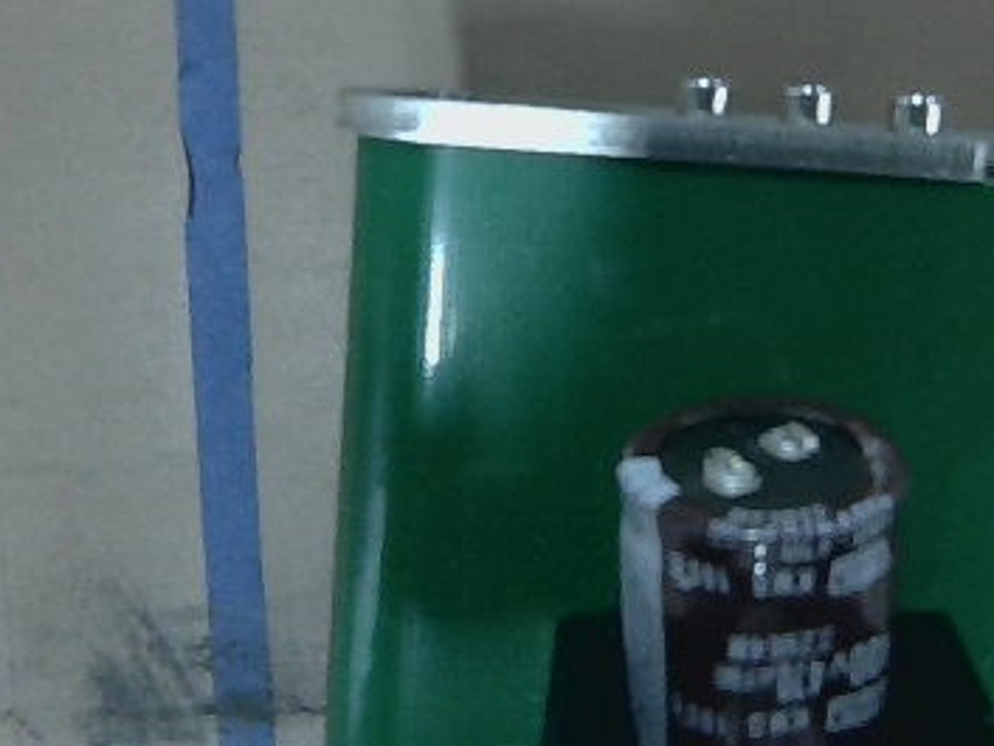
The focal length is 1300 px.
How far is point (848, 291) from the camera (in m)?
0.173
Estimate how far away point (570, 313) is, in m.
0.169
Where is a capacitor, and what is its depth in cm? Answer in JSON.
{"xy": [758, 631], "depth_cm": 12.9}
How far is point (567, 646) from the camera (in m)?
0.150
